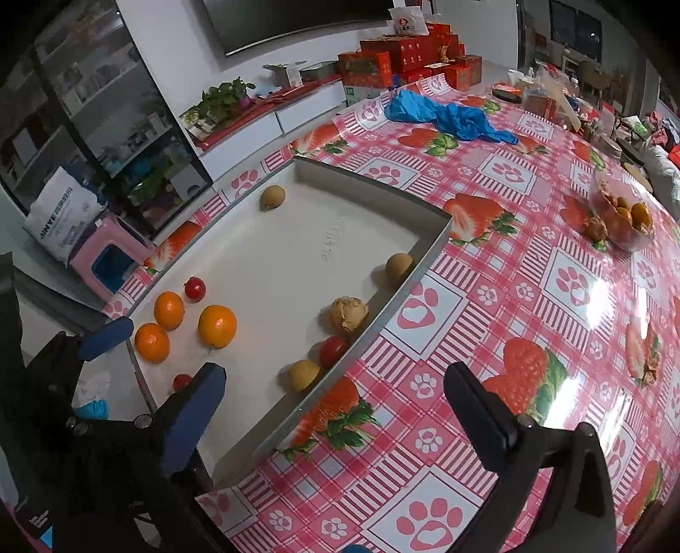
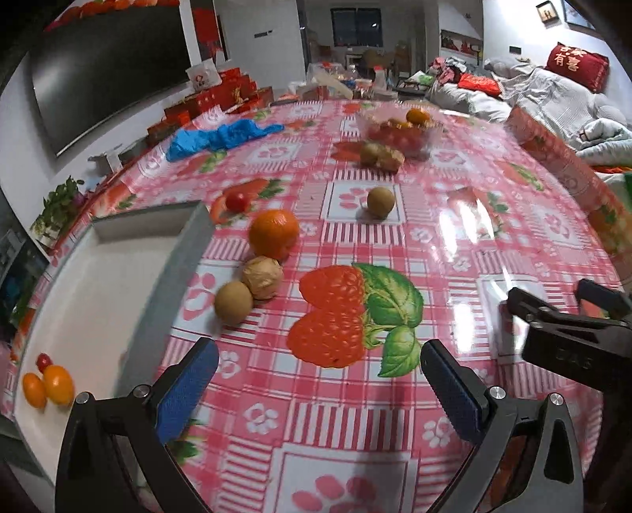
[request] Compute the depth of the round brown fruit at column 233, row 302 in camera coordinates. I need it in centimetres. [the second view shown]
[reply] Its depth is about 14.0 cm.
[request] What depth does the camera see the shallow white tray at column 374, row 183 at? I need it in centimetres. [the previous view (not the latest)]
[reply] Looks like 24.2 cm.
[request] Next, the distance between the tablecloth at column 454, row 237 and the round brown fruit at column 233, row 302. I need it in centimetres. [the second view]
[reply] Roughly 18.1 cm.
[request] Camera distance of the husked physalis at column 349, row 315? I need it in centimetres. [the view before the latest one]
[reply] About 18.3 cm from the camera.
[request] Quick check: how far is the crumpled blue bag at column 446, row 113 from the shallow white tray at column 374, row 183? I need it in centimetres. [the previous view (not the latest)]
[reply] That's roughly 26.4 cm.
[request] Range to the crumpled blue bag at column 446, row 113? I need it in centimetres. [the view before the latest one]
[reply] That's 33.8 cm.
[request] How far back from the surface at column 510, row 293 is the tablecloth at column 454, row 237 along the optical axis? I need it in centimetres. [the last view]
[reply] Around 5.3 cm, I think.
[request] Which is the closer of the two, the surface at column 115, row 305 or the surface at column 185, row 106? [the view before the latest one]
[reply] The surface at column 115, row 305 is in front.
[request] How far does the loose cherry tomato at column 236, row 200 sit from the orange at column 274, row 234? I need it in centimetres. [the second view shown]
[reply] 9.3 cm or so.
